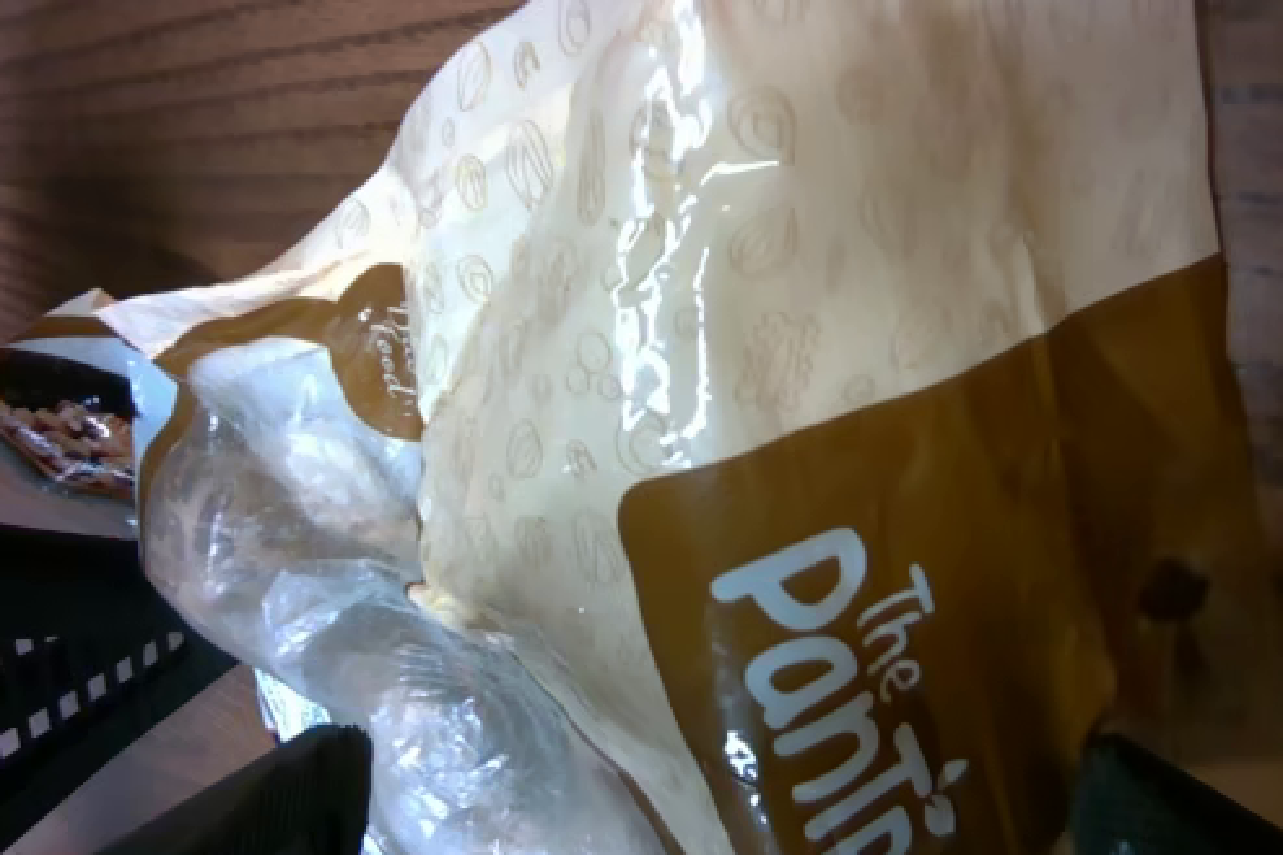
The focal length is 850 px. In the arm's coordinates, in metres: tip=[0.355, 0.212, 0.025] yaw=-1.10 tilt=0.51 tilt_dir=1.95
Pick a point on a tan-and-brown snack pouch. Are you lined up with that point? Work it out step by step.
Tan-and-brown snack pouch: at (723, 378)
Going straight down, the gripper lands at: (829, 640)
Gap right in the image ≈ 0.008 m (as if seen from straight overhead; perspective puts the point's pixel left of the landing spot)
Gap up in the image ≈ 0.051 m
Image right, in the arm's axes = (cos(yaw), sin(yaw)) = (cos(-1.10), sin(-1.10)) = (0.454, -0.891)
Image up, in the arm's axes = (-sin(yaw), cos(yaw)) = (0.891, 0.454)
Move = gap right × image right + gap up × image up = 0.008 × (0.454, -0.891) + 0.051 × (0.891, 0.454) = (0.049, 0.016) m
New position = tip + move = (0.355, 0.212) + (0.049, 0.016) = (0.404, 0.228) m
Distance to move = √(0.049² + 0.016²) = 0.052 m
Lined up (within 0.02 m)? 0.052 ≥ 0.02, so no
